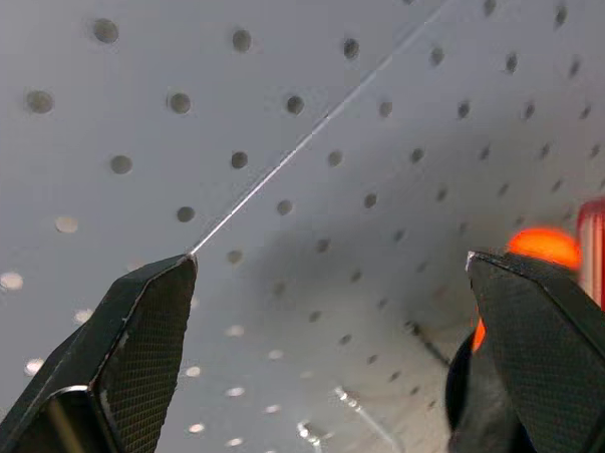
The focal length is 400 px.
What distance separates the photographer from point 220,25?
0.121m

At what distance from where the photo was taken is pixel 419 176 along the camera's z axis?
17.8 cm

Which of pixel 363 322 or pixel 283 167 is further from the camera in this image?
pixel 363 322

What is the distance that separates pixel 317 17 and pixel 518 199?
0.483ft

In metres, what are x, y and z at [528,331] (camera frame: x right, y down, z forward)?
(0.044, 0.020, 0.077)

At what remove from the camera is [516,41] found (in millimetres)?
167

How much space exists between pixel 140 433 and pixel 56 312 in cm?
9.4

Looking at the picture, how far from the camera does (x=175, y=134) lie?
129 millimetres

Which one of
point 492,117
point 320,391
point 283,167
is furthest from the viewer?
point 320,391

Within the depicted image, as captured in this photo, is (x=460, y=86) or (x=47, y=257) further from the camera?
(x=460, y=86)

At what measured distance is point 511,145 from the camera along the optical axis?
0.629 feet

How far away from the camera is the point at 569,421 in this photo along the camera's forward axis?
0.215ft

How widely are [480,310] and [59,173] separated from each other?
12.7cm

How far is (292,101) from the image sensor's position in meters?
0.141

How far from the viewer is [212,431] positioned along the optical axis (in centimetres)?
20.2

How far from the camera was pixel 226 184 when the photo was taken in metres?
0.144

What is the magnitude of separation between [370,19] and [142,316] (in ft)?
0.408

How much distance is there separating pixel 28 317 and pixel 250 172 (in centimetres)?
9.4

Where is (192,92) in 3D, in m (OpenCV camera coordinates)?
(-0.035, -0.043, 0.125)

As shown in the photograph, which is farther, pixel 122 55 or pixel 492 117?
pixel 492 117

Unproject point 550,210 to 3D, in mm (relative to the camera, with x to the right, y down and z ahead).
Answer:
(142, -9, 227)

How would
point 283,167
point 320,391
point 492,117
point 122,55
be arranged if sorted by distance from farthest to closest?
point 320,391 > point 492,117 > point 283,167 > point 122,55
